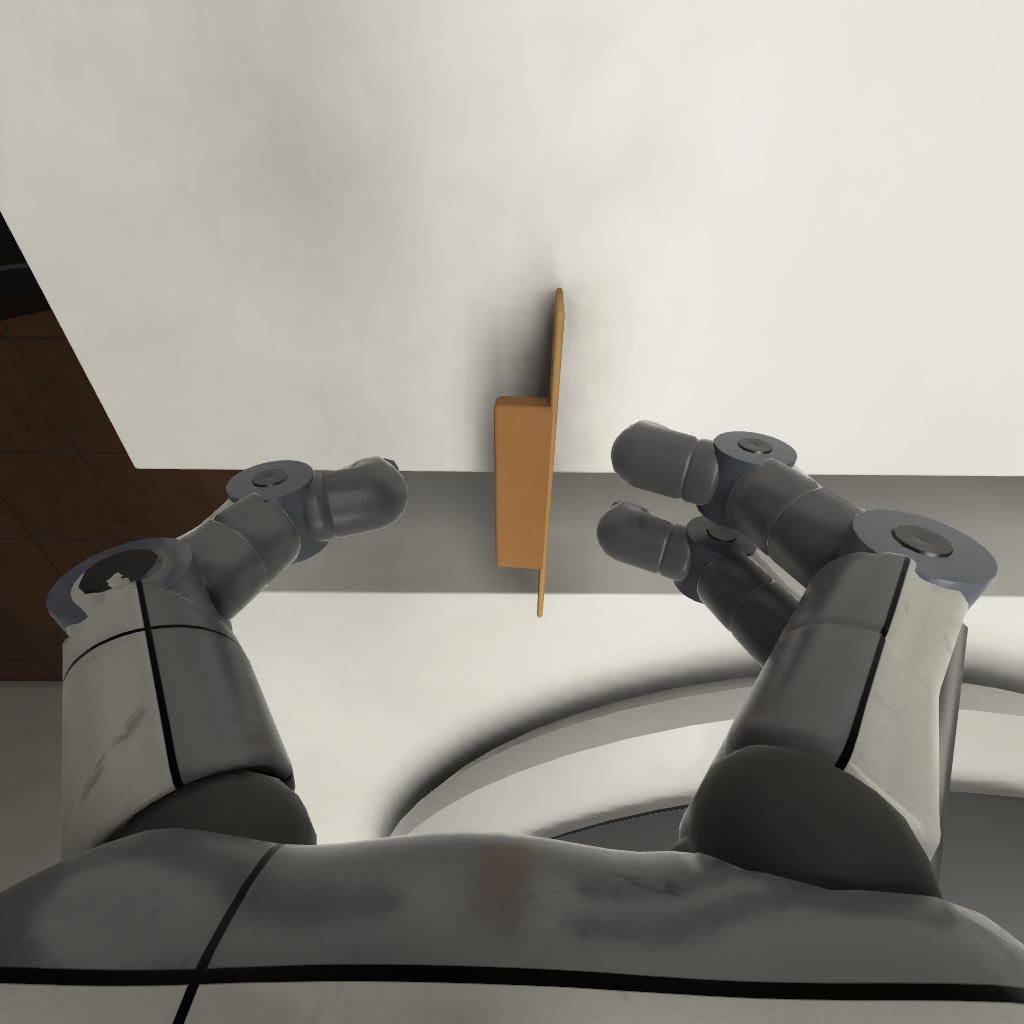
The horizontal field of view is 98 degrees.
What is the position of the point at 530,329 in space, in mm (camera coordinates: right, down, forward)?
(8, -81, 198)

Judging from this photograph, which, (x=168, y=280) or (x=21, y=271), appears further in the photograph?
(x=21, y=271)

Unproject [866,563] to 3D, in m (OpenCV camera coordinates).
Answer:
(0.050, 0.007, 0.063)

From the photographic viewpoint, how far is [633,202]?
172mm

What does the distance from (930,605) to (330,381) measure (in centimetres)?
22.1

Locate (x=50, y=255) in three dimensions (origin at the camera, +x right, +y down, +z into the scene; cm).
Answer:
(-18.9, -10.5, 18.2)

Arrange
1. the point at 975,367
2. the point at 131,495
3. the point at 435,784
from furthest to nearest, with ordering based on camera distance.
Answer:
the point at 131,495
the point at 435,784
the point at 975,367

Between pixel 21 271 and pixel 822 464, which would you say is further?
pixel 21 271

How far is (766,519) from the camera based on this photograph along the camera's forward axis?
0.082 meters

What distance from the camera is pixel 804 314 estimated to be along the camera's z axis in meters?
0.195

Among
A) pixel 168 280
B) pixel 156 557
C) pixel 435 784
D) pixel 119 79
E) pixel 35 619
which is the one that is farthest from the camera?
pixel 35 619

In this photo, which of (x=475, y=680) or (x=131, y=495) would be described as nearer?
(x=475, y=680)

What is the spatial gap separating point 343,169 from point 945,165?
0.225 metres

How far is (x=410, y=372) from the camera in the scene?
209 millimetres

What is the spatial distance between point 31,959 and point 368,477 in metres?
0.086

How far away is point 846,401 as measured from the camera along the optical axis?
0.217 meters

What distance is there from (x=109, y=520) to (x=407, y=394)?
1.872 metres

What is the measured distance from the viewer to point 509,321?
196 mm

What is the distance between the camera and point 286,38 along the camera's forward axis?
14.7 cm

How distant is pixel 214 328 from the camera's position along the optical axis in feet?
0.649

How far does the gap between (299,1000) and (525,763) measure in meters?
0.337

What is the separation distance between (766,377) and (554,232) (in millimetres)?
119

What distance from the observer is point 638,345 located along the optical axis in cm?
20.2
